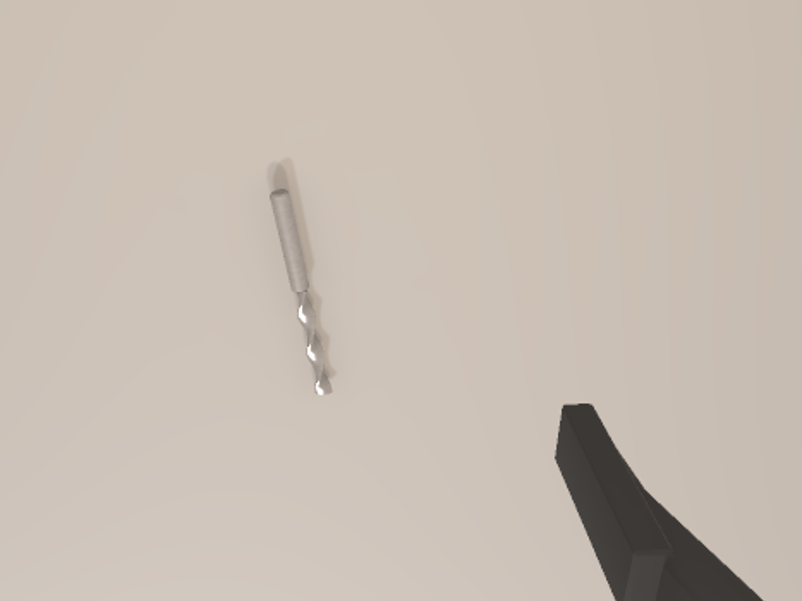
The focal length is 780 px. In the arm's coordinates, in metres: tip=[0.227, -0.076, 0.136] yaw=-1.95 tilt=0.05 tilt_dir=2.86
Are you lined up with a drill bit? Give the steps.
Drill bit: at (299, 284)
Spot straight below the gripper: (286, 283)
Error right in the image ≈ 0.003 m
Error up in the image ≈ 0.002 m
Image right, in the arm's axes = (cos(yaw), sin(yaw)) = (cos(-1.95), sin(-1.95)) = (-0.370, -0.929)
Image up, in the arm's axes = (-sin(yaw), cos(yaw)) = (0.929, -0.370)
Move = error right · image right + error up · image up = 0.003 · (-0.370, -0.929) + 0.002 · (0.929, -0.370) = (0.001, -0.004) m
New position = tip + move = (0.227, -0.076) + (0.001, -0.004) = (0.228, -0.080) m
Distance to move = √(0.001² + (-0.004)²) = 0.004 m
Lined up (within 0.02 m)? 0.004 < 0.02, so yes
